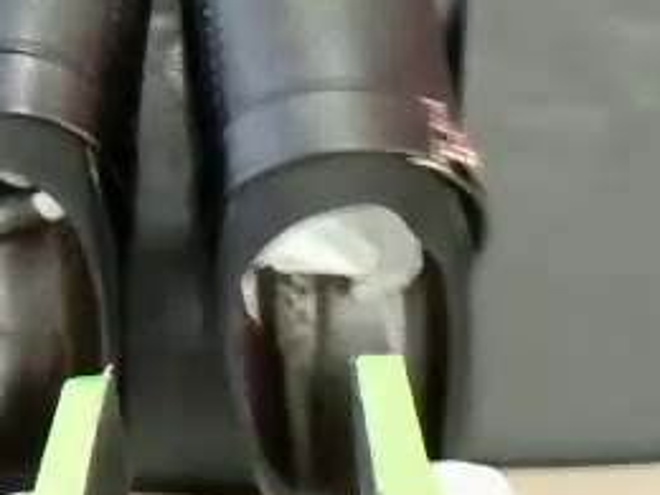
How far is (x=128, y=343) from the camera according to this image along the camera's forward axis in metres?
0.33

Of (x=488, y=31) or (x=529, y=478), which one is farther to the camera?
(x=529, y=478)

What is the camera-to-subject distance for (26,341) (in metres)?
0.29

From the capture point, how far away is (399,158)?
0.796 feet

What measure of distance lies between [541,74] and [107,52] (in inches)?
6.51

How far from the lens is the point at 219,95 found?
0.26 metres

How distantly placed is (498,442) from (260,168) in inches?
6.82

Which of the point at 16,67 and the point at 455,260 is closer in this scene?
the point at 16,67

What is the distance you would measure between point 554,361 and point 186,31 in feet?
0.62

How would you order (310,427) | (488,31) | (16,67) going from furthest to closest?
(488,31), (310,427), (16,67)

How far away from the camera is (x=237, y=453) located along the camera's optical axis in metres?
0.34

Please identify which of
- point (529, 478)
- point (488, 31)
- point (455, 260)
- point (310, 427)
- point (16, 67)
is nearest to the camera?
point (16, 67)

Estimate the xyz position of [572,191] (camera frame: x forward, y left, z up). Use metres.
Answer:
(0.345, -0.093, 0.020)

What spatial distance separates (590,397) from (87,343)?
197 millimetres

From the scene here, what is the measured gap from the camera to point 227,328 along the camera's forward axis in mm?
244

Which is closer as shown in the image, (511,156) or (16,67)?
(16,67)

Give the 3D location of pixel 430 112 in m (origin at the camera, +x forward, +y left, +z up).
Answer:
(0.255, -0.028, 0.037)

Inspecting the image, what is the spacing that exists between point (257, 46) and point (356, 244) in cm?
6.8

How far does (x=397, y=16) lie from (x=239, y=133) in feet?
0.20

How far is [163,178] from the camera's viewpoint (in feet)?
1.06

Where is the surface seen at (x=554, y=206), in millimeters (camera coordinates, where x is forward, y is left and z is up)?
(345, -86, 15)

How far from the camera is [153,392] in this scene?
1.089ft

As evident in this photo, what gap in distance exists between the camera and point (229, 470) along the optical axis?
33.8 centimetres
